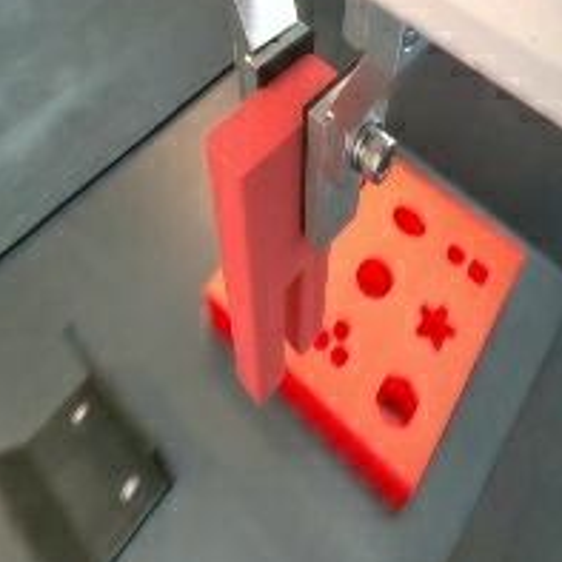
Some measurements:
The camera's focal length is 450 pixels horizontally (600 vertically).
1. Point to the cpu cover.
I can't spot any cpu cover.
